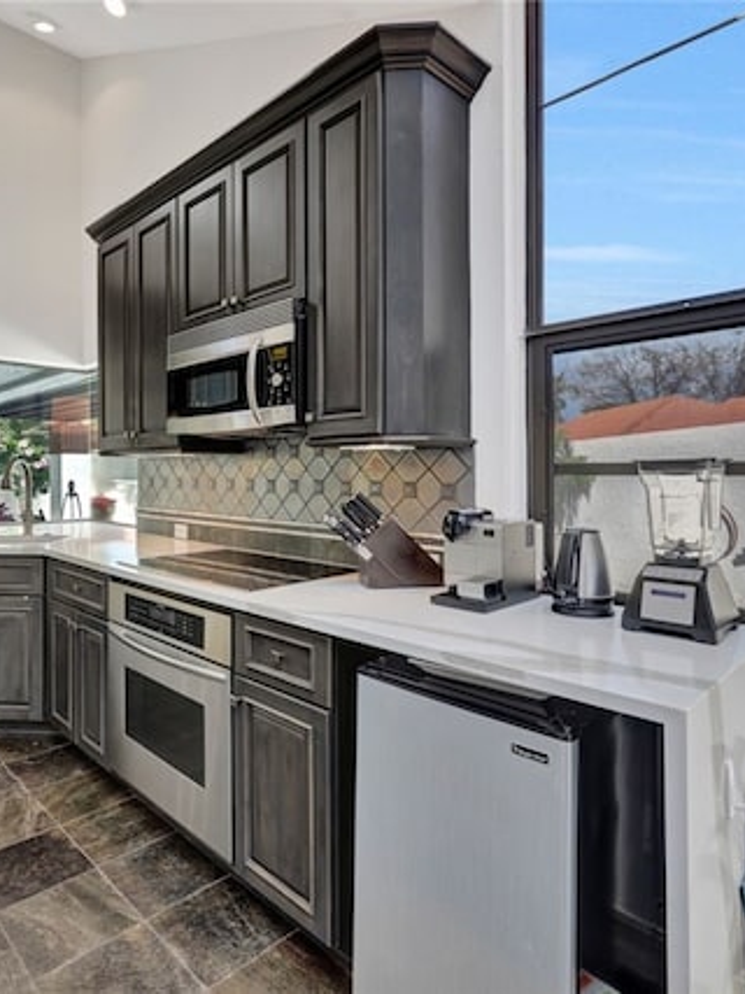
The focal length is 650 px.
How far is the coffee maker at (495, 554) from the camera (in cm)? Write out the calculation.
Edges: (441, 562), (543, 562)
Actual span ~ 28.4 cm
Apparent span = 543 - 441 = 102 px
Depth = focal length * actual span / apparent span = 650 * 28.4 / 102 = 181.0 cm
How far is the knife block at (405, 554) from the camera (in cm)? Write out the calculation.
Edges: (358, 567), (441, 567)
Actual span ~ 26.0 cm
Apparent span = 441 - 358 = 83 px
Depth = focal length * actual span / apparent span = 650 * 26.0 / 83 = 203.6 cm
